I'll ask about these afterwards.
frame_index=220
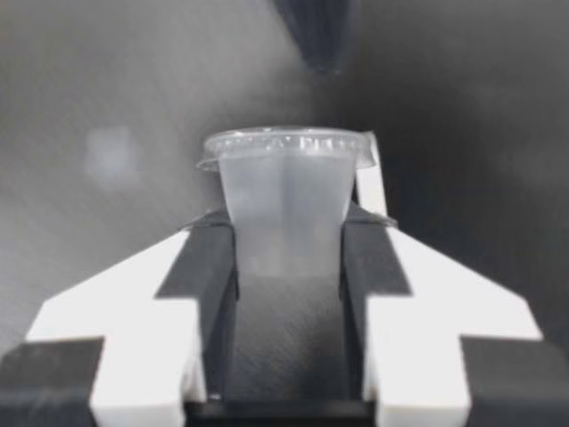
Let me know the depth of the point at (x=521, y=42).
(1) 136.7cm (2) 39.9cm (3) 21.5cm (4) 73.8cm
(3)
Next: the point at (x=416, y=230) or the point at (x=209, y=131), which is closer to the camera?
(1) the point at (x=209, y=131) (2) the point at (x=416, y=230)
(2)
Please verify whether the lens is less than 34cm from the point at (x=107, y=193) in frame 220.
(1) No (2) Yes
(2)
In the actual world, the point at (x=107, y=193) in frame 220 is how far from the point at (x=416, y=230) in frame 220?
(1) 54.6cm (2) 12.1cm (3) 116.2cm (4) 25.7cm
(2)
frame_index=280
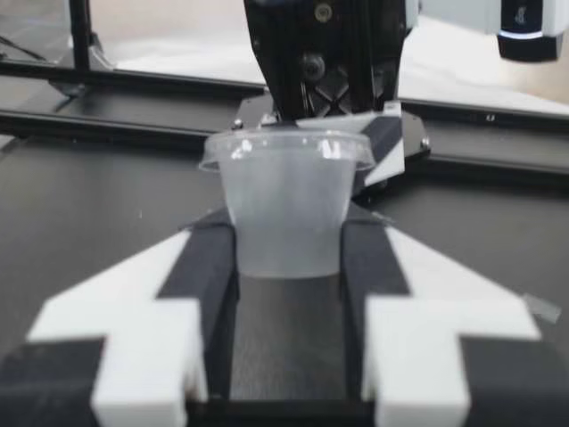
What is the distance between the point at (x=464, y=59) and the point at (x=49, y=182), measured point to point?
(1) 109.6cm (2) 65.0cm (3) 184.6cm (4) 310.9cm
(2)
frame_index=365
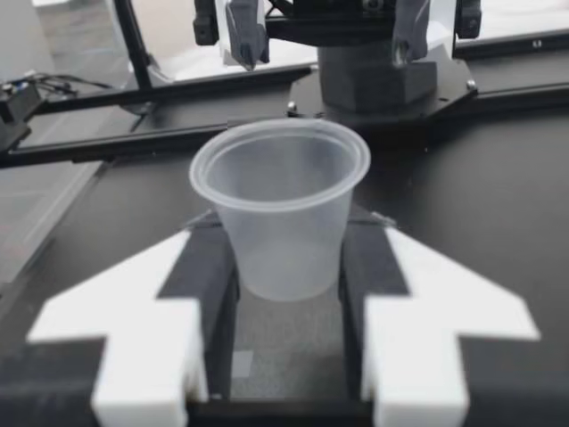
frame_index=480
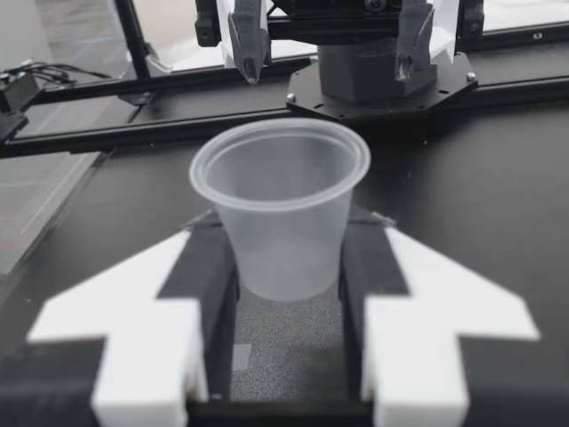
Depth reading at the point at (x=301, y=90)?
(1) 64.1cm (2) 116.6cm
(1)
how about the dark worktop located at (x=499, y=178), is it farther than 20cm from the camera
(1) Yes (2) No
(1)
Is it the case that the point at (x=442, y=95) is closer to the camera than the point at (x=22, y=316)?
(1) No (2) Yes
(1)
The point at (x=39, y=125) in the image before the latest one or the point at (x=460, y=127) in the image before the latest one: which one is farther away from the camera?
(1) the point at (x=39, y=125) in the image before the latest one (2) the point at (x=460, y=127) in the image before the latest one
(1)
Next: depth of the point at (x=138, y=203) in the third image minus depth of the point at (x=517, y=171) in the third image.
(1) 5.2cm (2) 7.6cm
(2)
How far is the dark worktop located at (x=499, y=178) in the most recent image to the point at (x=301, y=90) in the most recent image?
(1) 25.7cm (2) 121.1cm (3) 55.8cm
(1)
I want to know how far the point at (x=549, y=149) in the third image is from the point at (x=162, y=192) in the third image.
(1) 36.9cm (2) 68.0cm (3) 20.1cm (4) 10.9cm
(1)
